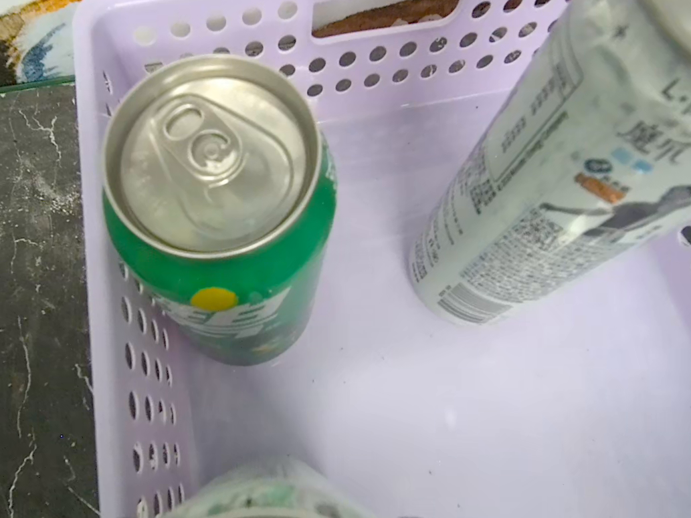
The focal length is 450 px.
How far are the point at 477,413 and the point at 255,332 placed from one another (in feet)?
0.382

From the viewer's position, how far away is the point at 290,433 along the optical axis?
192 millimetres

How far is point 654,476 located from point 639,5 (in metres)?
0.188

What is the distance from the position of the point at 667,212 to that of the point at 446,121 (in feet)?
0.477

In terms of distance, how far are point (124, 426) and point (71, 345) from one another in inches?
3.95

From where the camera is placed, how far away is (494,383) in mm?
214

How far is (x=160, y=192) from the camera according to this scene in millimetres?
104

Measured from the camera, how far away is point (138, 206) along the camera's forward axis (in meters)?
0.104

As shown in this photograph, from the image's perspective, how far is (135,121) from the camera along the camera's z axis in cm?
10.9

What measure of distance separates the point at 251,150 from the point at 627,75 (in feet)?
0.257

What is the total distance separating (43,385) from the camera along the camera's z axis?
18.4 centimetres

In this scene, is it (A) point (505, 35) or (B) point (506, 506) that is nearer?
(B) point (506, 506)

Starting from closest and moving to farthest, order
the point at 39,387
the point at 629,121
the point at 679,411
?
the point at 629,121
the point at 39,387
the point at 679,411

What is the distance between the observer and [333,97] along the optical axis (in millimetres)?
219

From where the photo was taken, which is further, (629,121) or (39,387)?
(39,387)

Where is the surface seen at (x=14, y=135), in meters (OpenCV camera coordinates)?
(-0.184, -0.065, 0.226)

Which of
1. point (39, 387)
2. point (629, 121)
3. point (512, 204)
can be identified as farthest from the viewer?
point (39, 387)

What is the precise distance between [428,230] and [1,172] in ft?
0.728

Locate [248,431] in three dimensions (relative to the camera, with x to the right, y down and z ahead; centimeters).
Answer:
(-4.4, 7.1, 18.9)

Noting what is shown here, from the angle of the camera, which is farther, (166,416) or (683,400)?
(683,400)

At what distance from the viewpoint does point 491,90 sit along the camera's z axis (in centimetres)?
24.9

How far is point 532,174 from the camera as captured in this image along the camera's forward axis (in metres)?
0.132

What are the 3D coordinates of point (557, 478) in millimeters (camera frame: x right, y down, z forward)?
(88, 88, 203)
